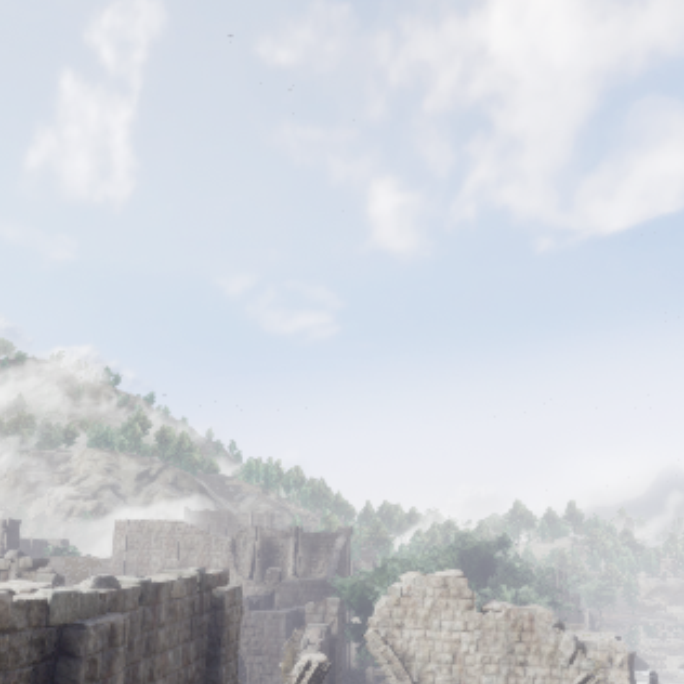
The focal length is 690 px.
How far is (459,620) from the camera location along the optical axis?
55.7 feet

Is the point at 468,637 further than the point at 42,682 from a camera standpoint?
Yes

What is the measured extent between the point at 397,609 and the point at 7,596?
11844 mm

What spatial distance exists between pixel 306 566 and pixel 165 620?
194 feet

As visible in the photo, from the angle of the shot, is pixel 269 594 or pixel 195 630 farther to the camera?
pixel 269 594

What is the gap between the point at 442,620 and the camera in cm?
1704

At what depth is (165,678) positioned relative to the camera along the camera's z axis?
1145cm

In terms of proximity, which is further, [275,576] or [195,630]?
[275,576]

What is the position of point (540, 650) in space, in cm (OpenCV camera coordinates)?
(468, 759, 1649)

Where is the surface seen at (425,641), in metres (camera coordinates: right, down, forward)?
(2.01, 7.65, 16.95)

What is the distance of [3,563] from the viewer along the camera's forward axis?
63.6ft

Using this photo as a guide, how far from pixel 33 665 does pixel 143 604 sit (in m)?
2.94

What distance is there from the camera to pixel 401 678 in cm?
1665

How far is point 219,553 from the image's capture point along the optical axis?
59915 mm

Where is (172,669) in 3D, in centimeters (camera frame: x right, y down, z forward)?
(-302, 591, 1171)

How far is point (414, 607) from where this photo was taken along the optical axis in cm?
1725

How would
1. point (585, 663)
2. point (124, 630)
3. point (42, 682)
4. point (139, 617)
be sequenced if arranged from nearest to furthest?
1. point (42, 682)
2. point (124, 630)
3. point (139, 617)
4. point (585, 663)

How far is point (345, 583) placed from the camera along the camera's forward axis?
47.7 metres

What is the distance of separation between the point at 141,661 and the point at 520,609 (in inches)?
389

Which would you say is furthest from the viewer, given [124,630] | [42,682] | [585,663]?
[585,663]

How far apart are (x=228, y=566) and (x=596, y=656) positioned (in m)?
40.1

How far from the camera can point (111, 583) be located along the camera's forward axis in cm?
996

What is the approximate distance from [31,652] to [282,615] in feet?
108
